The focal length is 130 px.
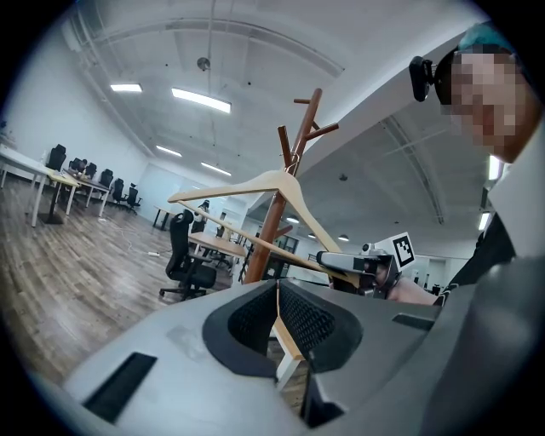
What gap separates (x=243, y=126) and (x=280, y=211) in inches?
149.07

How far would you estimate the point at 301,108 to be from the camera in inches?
80.64

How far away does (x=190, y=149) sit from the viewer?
483.7 centimetres

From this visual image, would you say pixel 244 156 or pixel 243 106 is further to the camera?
pixel 244 156

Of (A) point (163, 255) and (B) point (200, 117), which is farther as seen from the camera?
(B) point (200, 117)

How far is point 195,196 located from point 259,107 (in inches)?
123.41

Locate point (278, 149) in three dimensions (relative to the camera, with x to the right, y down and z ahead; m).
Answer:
(0.138, -2.008, 3.532)

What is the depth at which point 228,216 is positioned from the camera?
17.672 feet

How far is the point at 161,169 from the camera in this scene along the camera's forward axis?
4429mm

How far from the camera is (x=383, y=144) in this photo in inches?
69.02

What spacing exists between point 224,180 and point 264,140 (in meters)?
3.10

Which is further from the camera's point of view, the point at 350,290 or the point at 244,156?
the point at 244,156

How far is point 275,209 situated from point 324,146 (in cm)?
121.5

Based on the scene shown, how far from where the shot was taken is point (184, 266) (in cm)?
122.4

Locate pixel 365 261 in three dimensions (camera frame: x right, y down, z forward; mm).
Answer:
(158, 77, 188)

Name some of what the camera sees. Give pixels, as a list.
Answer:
- hanger (256,182)

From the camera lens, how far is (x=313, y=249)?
566.1 centimetres

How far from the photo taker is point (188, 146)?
4.66 m
